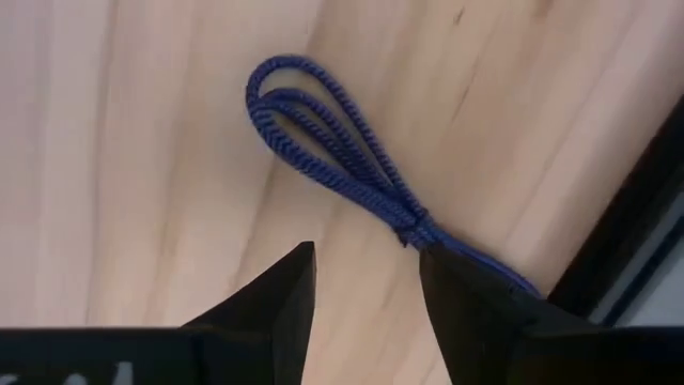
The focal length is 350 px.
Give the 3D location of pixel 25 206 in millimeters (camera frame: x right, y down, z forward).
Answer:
(-108, 4, 118)

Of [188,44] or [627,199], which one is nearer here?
[188,44]

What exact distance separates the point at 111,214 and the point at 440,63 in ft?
0.41

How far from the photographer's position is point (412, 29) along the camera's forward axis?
0.11m

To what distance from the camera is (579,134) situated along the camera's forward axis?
133mm

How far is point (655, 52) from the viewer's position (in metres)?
0.12

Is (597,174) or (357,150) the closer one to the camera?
(357,150)

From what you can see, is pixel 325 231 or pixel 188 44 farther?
pixel 325 231

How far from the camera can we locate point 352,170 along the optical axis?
12.3 centimetres

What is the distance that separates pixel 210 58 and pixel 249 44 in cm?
1.3

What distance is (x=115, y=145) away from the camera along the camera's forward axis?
0.374ft

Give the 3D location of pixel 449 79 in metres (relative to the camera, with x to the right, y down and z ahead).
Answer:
(0.038, -0.040, 0.119)

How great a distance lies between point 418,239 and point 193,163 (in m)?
0.09

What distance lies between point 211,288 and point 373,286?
6.7cm

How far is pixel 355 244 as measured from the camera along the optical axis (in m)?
0.14

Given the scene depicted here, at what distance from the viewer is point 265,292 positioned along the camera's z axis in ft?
0.23

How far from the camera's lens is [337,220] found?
134 mm
